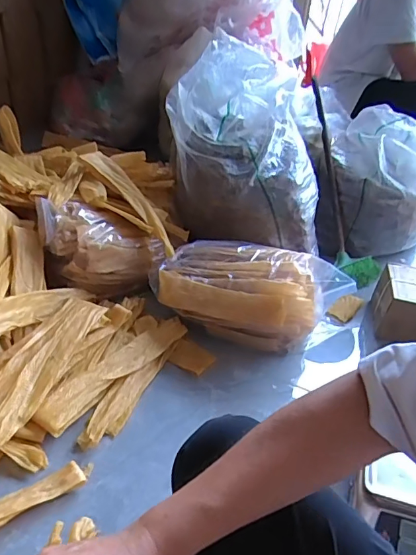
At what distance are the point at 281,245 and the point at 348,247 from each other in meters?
0.32

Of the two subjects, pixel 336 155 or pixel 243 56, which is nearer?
pixel 243 56

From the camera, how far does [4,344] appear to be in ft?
3.15

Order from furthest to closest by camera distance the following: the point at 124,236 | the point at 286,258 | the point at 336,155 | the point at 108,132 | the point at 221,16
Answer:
the point at 108,132 > the point at 221,16 > the point at 336,155 > the point at 124,236 > the point at 286,258

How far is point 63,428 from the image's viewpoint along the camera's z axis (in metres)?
0.85

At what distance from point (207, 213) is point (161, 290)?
0.858 ft

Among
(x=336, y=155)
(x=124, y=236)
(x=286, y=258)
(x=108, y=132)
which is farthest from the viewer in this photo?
(x=108, y=132)

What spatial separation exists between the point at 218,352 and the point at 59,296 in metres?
0.39

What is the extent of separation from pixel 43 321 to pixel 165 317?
0.966 ft

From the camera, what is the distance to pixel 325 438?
35.5 cm

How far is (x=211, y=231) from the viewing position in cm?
121.3

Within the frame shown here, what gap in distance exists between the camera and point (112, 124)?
5.950 ft

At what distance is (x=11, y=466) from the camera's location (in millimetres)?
790

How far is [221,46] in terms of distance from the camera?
115.6 cm

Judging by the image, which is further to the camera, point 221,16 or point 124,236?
point 221,16

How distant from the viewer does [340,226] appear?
1458 mm

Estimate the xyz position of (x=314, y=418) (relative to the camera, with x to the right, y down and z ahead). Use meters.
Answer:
(0.084, 0.112, 0.358)

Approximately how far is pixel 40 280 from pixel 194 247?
37.4cm

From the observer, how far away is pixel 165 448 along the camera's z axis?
0.88 meters

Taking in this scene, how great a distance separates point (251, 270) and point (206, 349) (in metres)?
0.22

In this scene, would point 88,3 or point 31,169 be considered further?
point 88,3

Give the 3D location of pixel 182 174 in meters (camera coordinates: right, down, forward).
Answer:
(-0.069, -0.275, 1.214)

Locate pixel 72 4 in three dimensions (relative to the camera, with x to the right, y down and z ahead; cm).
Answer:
(-60.4, -121.8, 203.7)
